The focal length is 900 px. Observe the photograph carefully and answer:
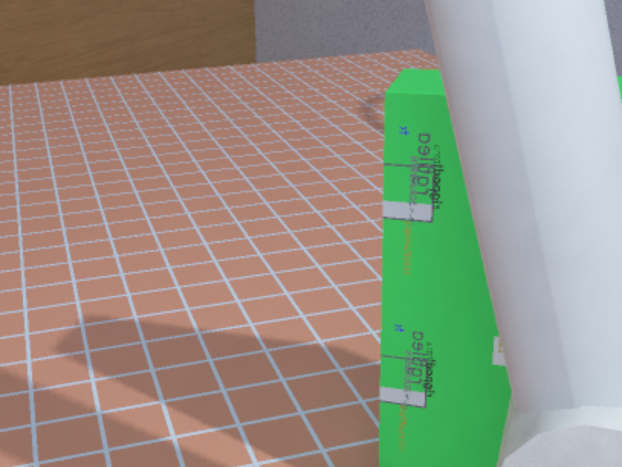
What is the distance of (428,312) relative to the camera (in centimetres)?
50.2

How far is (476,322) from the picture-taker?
0.497 metres

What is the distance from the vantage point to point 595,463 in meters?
0.349

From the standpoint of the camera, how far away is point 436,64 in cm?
174.0

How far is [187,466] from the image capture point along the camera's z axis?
60.0 cm

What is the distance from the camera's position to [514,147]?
1.069ft

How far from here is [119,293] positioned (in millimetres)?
836

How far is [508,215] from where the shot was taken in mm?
339
